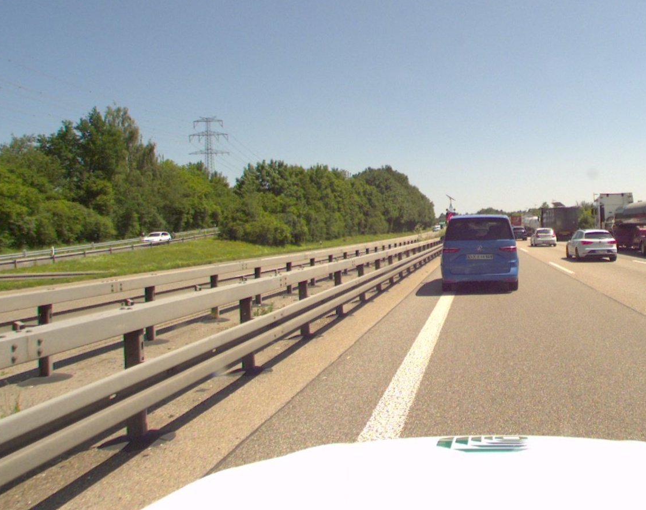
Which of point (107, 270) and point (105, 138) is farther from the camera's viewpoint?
point (105, 138)

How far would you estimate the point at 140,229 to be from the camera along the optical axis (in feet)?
277

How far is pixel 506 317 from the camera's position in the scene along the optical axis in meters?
9.03

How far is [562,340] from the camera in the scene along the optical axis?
22.6 feet

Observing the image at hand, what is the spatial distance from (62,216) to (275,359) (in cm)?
6513

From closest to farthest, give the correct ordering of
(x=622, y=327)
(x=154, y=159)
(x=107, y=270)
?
(x=622, y=327) < (x=107, y=270) < (x=154, y=159)

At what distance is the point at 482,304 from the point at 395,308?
1736 mm

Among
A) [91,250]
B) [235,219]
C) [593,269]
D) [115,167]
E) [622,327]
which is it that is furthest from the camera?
[115,167]

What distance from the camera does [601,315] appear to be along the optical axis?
28.1 feet

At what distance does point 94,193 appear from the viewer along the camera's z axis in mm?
75886

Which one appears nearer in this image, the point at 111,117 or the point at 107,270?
the point at 107,270

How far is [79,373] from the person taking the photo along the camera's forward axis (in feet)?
24.5

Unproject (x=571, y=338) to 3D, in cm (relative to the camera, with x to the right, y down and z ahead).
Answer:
(332, 113, 696)

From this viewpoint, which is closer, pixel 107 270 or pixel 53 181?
pixel 107 270

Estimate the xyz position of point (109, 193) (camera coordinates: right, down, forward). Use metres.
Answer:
(-23.80, -7.43, 76.28)

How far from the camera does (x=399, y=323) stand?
919 centimetres

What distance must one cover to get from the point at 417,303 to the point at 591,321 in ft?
13.4

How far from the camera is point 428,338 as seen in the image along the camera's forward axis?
765 cm

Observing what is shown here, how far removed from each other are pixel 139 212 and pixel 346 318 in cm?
7293

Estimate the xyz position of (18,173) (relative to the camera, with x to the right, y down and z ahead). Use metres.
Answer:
(-30.09, -8.73, 69.34)

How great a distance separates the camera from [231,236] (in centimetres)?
7547

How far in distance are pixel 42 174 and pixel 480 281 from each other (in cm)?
7028

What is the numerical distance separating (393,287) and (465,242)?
3161 millimetres
